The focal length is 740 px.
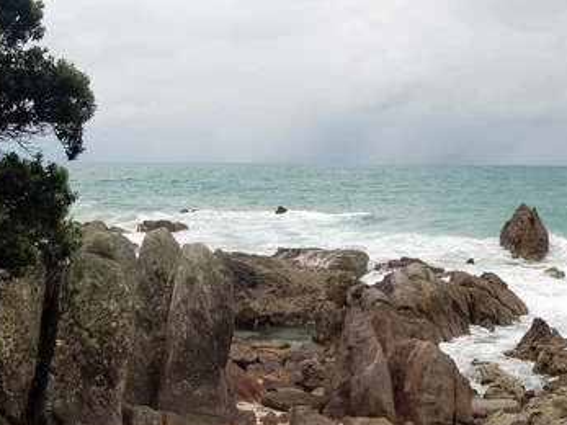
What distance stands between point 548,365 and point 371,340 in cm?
842

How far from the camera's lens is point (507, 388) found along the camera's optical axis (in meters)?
21.4

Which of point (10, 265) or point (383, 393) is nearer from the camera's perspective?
point (10, 265)

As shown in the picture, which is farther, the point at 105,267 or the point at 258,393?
the point at 258,393

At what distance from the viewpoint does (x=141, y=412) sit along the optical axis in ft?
46.3

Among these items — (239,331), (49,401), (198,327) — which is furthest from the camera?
(239,331)

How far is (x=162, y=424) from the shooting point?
14.3 metres

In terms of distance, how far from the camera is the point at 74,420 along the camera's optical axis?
12880 millimetres

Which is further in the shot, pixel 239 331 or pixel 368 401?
pixel 239 331

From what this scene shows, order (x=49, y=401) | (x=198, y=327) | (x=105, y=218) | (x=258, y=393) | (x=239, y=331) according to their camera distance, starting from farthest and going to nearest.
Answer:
(x=105, y=218), (x=239, y=331), (x=258, y=393), (x=198, y=327), (x=49, y=401)

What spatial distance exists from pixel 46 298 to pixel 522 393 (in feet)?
46.1

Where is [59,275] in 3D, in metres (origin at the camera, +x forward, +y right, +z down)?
(13.85, -4.29, 1.21)

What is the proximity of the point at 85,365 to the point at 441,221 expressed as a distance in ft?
178

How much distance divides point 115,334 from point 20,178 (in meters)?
4.03

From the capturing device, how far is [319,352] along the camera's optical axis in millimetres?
25545

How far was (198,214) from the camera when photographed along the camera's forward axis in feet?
230

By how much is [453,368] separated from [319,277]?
17846mm

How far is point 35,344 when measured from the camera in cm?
1290

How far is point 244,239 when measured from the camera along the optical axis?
178 feet

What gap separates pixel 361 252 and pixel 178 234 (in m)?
17.6

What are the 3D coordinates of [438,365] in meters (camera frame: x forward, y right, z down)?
(17.28, 3.59, 3.56)

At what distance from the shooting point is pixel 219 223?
63.7m

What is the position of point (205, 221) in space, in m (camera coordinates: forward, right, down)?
(64.88, -6.95, 0.81)
